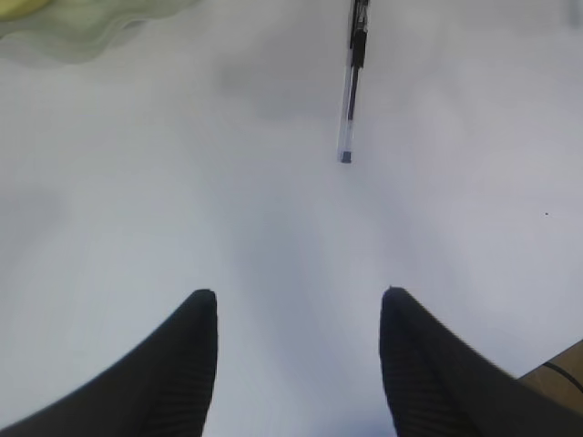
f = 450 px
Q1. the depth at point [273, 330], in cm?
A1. 34.8

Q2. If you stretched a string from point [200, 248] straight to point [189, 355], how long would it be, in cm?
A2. 25.3

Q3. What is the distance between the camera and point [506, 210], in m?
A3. 0.401

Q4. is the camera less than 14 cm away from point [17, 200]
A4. Nope.

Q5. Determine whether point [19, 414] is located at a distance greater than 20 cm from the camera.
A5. Yep.

